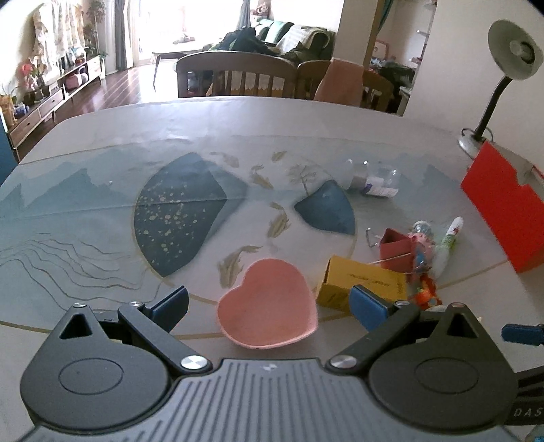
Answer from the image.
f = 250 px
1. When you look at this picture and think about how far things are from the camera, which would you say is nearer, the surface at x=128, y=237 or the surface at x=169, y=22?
surface at x=128, y=237
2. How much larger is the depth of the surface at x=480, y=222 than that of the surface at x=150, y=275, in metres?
0.110
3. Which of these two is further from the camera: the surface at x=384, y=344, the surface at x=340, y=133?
surface at x=340, y=133
